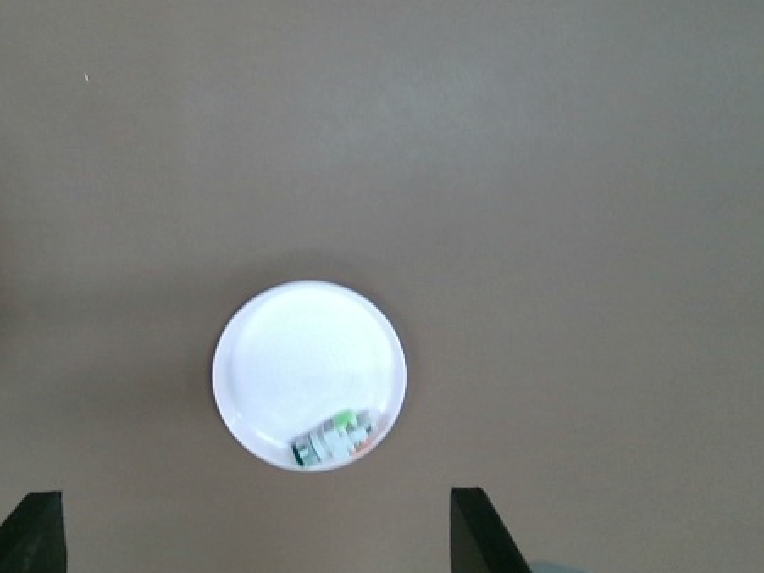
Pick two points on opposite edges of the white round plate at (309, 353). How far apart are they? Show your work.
Actual size: about 18.5 cm
Opposite edges: (214, 376), (405, 376)
Size in the image = 405 - 214 = 191 px
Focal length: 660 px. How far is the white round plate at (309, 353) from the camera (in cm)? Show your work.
Distance = focal length * actual size / size in the image = 660 * 18.5 / 191 = 63.9 cm
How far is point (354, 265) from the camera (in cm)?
63.0
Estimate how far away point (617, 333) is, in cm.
63.8
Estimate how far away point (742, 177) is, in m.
0.619
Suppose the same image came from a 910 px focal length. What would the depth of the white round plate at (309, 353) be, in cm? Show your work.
Distance = focal length * actual size / size in the image = 910 * 18.5 / 191 = 88.1 cm
